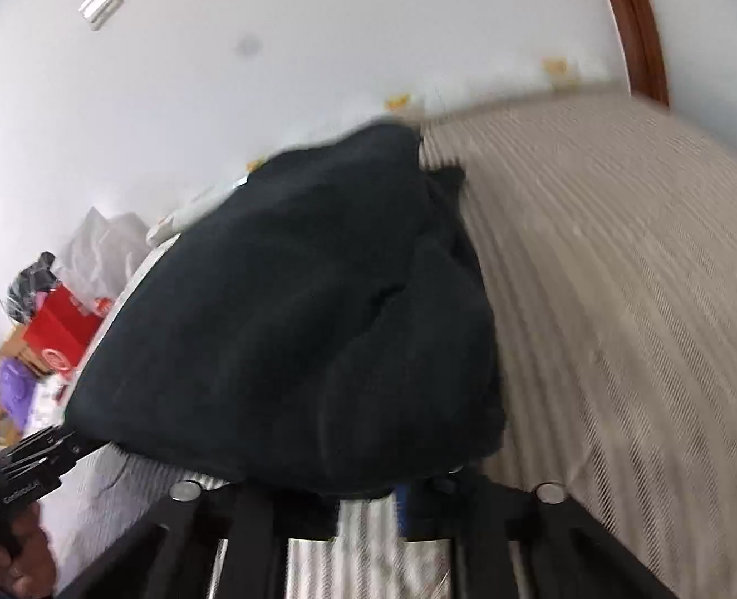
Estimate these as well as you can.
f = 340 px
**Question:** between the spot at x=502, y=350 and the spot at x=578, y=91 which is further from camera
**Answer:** spot at x=578, y=91

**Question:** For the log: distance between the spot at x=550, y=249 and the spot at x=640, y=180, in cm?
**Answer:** 12.8

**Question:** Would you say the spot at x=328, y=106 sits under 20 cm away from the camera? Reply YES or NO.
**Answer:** NO

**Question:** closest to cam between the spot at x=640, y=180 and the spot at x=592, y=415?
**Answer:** spot at x=592, y=415

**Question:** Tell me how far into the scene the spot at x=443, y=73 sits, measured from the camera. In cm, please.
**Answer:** 38.9

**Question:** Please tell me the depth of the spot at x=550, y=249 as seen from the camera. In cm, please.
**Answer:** 20.4

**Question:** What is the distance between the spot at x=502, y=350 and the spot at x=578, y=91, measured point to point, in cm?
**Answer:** 42.7

